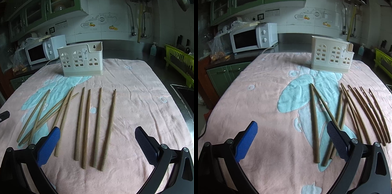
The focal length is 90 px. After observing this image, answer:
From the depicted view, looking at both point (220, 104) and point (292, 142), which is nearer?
point (292, 142)

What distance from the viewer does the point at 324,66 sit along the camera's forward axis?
370mm

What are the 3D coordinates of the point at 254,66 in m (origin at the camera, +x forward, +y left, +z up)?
(0.418, 0.203, 0.152)

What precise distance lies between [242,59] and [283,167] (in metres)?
0.78

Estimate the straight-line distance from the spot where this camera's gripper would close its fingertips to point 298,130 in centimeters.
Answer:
7.0

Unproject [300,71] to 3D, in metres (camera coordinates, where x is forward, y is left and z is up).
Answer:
(0.371, -0.023, 0.104)

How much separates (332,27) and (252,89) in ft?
3.76

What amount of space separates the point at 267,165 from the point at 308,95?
8.31 inches

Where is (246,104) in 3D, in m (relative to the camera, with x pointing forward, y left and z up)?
(0.238, 0.137, -0.021)

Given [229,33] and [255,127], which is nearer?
[255,127]

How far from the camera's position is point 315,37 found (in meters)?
0.29

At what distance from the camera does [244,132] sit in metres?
0.08

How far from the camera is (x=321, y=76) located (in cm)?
34.5

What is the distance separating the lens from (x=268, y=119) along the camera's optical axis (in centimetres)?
20.7

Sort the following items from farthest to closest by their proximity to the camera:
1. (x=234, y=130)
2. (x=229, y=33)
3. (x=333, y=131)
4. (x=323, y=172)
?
(x=229, y=33) → (x=234, y=130) → (x=323, y=172) → (x=333, y=131)

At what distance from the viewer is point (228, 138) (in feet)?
0.51

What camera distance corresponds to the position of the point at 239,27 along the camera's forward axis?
22.21 inches

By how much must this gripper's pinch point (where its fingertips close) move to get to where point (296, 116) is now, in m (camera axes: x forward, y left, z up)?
(0.086, -0.007, -0.012)

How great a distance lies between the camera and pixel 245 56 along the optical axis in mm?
641

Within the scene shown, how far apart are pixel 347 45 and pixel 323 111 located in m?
0.29

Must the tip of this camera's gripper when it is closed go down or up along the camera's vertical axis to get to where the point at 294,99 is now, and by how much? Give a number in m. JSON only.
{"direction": "up", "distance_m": 0.028}

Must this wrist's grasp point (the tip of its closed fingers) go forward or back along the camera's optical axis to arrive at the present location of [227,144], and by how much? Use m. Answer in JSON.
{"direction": "back", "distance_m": 0.074}

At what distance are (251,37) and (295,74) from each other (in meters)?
0.67

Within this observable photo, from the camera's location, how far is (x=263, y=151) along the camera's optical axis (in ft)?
0.49

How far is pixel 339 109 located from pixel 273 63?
36.9cm

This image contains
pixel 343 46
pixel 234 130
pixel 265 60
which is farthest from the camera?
pixel 265 60
